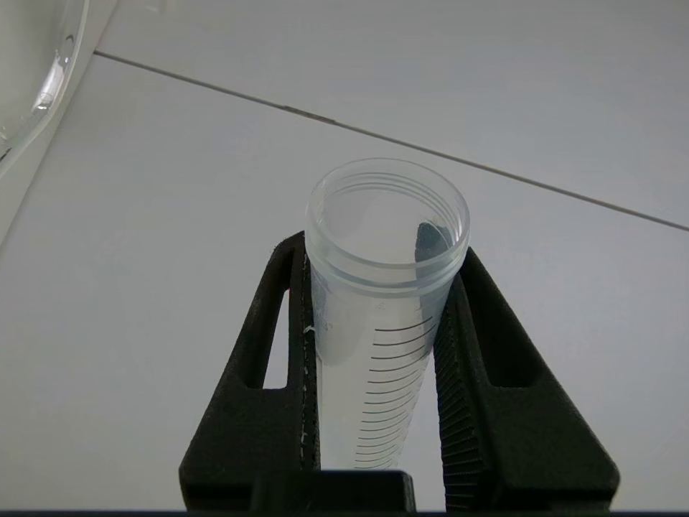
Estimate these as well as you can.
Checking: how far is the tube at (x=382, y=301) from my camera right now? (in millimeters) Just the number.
133
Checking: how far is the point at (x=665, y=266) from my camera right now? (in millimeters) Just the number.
417
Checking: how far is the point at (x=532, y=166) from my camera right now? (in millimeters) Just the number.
423
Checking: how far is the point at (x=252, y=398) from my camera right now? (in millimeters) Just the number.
109
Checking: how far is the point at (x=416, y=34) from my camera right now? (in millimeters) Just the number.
439
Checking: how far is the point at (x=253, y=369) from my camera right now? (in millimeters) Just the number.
120
